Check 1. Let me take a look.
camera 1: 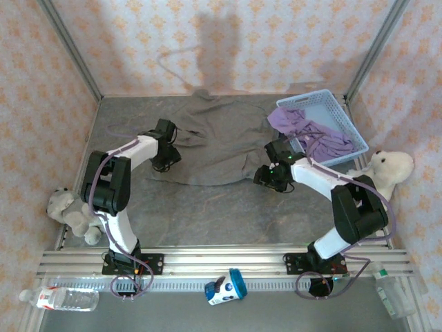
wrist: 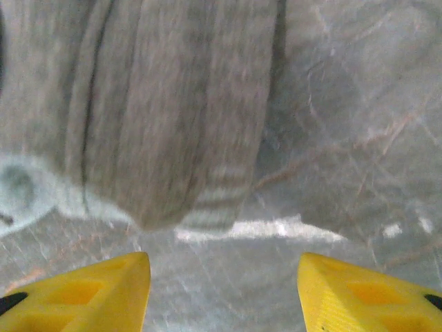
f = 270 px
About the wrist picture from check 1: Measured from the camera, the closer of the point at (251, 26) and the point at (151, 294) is the point at (251, 26).
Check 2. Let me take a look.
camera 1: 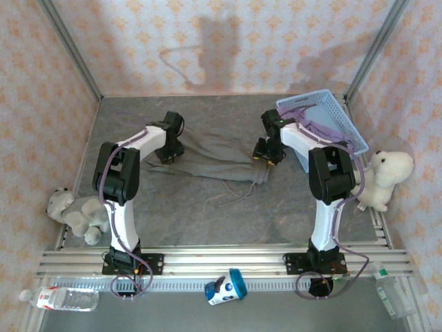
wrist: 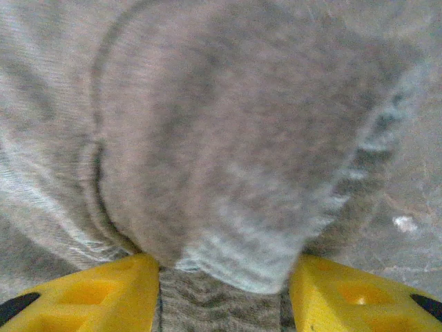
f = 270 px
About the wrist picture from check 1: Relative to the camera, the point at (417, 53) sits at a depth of 8.3 cm.
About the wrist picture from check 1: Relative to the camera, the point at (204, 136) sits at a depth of 9.4 cm.
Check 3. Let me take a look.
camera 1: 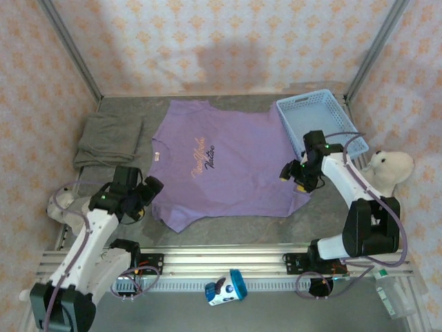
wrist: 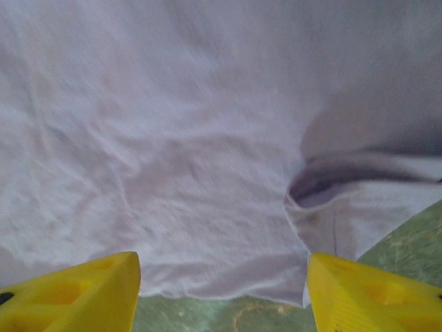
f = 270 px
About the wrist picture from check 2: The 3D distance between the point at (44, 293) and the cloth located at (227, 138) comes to 6.0 cm.
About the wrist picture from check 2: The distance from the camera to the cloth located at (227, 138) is 7.9 cm.
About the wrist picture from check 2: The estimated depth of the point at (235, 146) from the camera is 7.9 cm.
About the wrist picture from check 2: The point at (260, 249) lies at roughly 8.4 cm from the camera.
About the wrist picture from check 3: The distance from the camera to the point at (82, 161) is 20.3 cm.
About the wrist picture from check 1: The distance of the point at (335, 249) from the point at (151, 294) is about 10.1 cm.
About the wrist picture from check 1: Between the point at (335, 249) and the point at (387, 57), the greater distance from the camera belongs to the point at (335, 249).
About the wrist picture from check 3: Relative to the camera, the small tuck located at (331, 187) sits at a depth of 15.1 cm.
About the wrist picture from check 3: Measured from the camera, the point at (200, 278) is 21.7 cm away.
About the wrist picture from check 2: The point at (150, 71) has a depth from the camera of 8.4 cm.
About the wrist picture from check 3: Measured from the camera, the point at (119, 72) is 16.2 cm away.
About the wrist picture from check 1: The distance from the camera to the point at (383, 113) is 9.0 cm.
